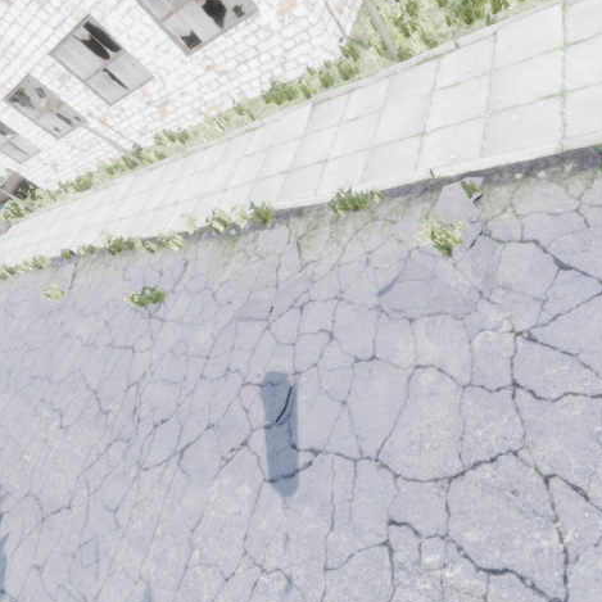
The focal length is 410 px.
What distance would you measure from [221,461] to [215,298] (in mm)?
2966

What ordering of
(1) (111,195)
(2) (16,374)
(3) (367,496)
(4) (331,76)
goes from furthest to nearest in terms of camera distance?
(1) (111,195), (2) (16,374), (4) (331,76), (3) (367,496)

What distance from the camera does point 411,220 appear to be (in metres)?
5.56

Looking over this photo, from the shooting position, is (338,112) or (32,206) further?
(32,206)

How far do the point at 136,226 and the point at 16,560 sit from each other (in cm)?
772

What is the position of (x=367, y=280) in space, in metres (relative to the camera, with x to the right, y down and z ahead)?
(0.94, -0.30, 5.64)

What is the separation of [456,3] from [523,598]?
9401 mm

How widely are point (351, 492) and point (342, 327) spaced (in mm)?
1947

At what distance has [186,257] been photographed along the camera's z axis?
30.1 feet

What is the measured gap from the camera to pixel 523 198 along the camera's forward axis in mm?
4711

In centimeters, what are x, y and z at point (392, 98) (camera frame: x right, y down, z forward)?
(173, -385, 733)

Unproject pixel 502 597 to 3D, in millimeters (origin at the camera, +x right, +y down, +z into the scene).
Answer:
(1576, 2276, 3334)

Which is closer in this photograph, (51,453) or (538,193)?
(538,193)

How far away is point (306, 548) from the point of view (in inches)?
178

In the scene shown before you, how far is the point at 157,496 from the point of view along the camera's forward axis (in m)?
6.24

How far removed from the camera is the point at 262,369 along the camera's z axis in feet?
20.1

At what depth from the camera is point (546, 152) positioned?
15.4 feet

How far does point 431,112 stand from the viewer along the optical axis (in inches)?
254

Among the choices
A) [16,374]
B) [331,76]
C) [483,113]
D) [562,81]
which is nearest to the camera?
[562,81]

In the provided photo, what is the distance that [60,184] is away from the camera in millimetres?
18939

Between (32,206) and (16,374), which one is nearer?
(16,374)

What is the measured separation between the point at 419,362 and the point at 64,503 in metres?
6.55

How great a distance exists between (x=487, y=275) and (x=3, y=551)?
9236 millimetres
